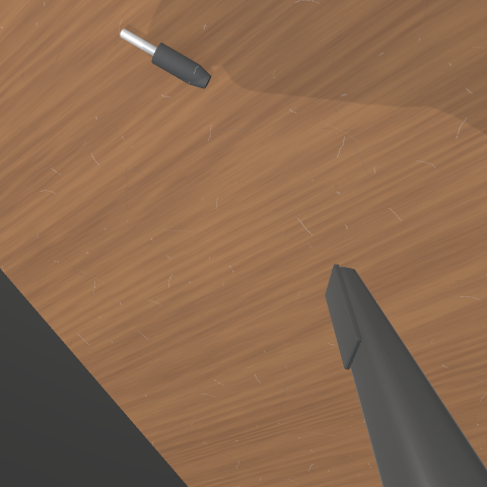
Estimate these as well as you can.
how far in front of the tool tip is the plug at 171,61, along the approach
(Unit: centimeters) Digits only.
12.5

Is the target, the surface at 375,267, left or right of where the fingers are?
right

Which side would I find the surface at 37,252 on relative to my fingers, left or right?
left

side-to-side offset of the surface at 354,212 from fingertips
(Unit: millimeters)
right: 85

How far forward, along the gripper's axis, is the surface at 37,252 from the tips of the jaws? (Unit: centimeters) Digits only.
12.1

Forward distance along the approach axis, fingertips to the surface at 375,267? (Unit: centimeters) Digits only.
8.7

